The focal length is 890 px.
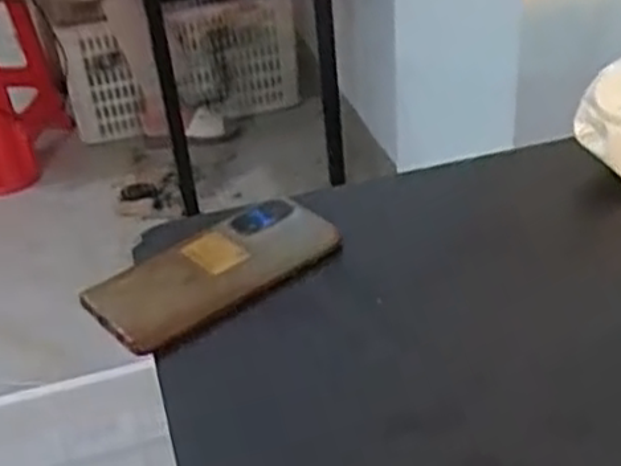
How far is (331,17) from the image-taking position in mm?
2035

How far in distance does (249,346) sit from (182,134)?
5.371 feet

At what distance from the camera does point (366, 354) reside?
0.539 meters

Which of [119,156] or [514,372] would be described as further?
[119,156]

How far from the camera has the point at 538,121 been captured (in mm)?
1129

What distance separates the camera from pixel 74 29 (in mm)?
2082

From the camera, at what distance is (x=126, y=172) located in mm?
2109

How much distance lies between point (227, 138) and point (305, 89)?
0.832 feet

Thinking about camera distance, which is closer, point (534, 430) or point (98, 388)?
point (534, 430)

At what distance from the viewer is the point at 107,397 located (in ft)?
3.772

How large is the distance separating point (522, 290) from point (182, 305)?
0.219 m

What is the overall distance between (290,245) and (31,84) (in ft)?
6.109

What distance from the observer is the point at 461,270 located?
1.902 ft

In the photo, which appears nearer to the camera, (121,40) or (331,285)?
(331,285)

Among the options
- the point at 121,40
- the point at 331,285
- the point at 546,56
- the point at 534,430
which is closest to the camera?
the point at 534,430

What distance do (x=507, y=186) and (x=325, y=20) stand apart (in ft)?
4.774

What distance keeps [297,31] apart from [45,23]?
57.0 cm

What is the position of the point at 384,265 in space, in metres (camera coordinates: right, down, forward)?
(0.050, 0.022, 0.598)

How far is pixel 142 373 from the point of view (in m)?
1.133

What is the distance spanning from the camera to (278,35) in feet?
6.966

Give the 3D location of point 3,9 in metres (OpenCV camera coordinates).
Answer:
(-0.708, -0.515, 2.093)

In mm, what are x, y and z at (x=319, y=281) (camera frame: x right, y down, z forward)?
(6, 32, 596)

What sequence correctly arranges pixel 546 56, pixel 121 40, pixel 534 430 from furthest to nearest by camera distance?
pixel 121 40 > pixel 546 56 > pixel 534 430
